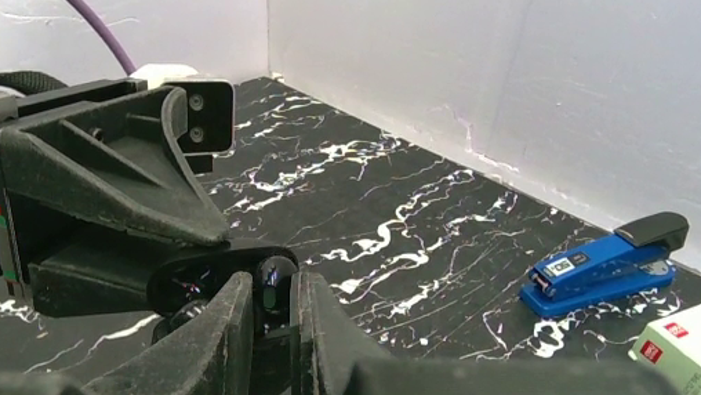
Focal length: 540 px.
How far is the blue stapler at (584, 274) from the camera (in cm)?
46.5
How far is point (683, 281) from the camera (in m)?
0.478
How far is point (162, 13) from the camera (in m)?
0.723
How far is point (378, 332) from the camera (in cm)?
41.6
